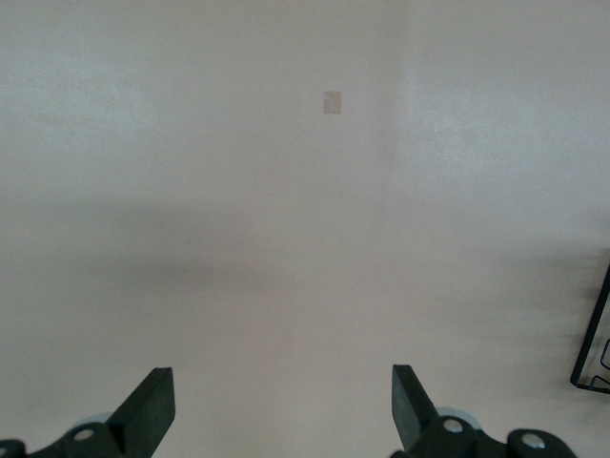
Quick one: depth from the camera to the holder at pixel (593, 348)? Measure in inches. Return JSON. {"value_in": 22.8}
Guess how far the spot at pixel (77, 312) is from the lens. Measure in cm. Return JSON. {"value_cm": 55.7}
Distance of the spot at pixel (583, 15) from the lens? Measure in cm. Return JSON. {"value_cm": 48.5}
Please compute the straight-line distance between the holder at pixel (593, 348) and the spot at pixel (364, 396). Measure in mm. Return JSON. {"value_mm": 370}
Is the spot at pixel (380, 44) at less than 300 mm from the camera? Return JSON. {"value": false}
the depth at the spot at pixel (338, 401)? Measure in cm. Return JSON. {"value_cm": 58.9}
